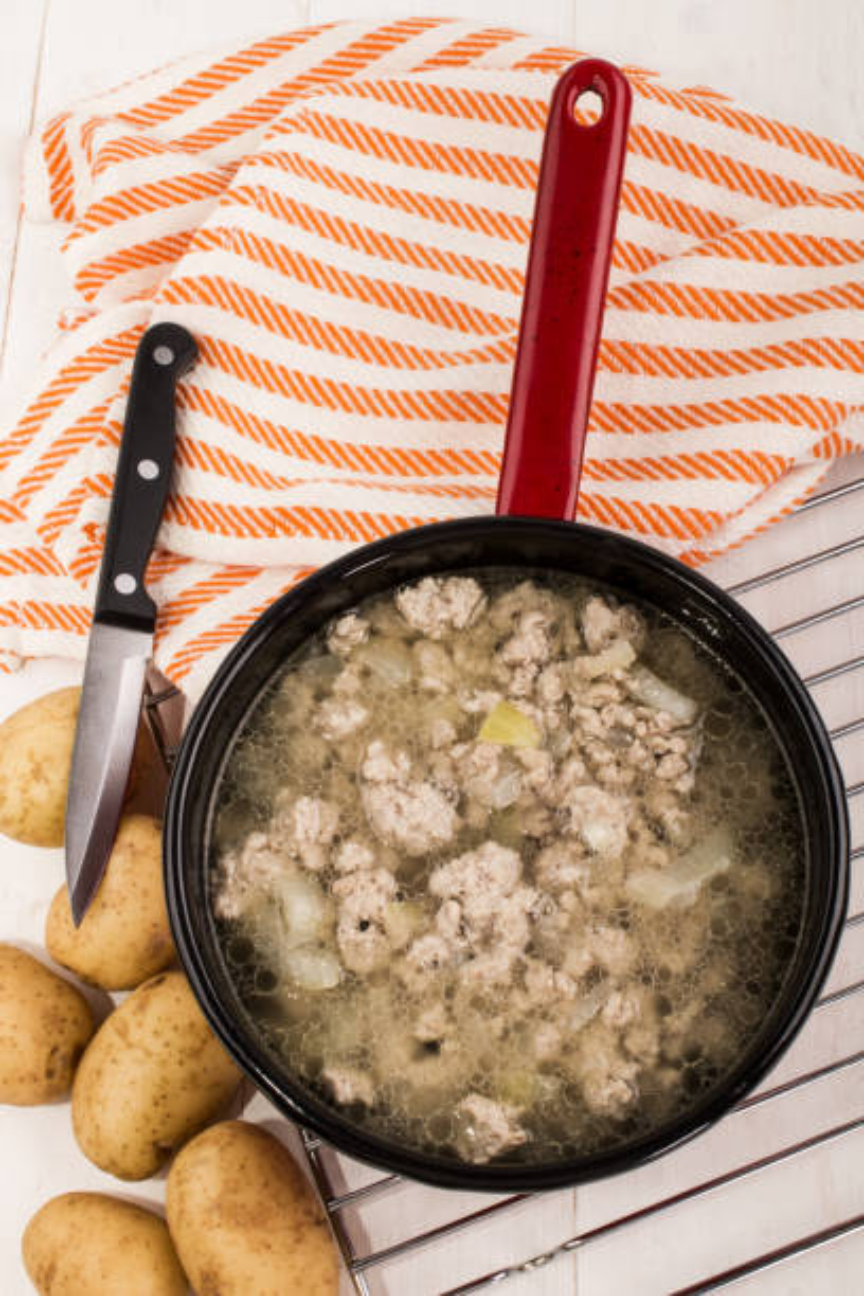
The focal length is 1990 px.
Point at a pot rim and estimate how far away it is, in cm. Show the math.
Location: (450, 1165)
Opposite edges: (481, 1184), (532, 524)
Size in the image = √((532 − 481)² + (1184 − 524)²) = 662 px
Real size ≈ 19.7 cm
Distance from the camera = focal length × real size ÷ size in the image = 1990 × 19.7 ÷ 662 = 59.2 cm
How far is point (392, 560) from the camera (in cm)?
62.5
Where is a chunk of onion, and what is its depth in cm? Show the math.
Location: (682, 873)
Opposite edges: (636, 901), (731, 846)
Size in the image = √((731 − 636)² + (901 − 846)²) = 110 px
Real size ≈ 3.3 cm
Distance from the camera = focal length × real size ÷ size in the image = 1990 × 3.3 ÷ 110 = 59.7 cm
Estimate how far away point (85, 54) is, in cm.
76.5
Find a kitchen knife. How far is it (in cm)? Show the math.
Location: (121, 613)
Opposite edges: (75, 922), (164, 325)
Size in the image = √((164 − 75)² + (922 − 325)²) = 604 px
Real size ≈ 20.6 cm
Distance from the camera = focal length × real size ÷ size in the image = 1990 × 20.6 ÷ 604 = 67.9 cm
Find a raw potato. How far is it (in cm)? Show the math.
Location: (149, 1081)
Opposite edges: (109, 1172), (189, 987)
Size in the image = √((189 − 109)² + (1172 − 987)²) = 202 px
Real size ≈ 6.6 cm
Distance from the camera = focal length × real size ÷ size in the image = 1990 × 6.6 ÷ 202 = 65.0 cm
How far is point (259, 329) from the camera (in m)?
0.70
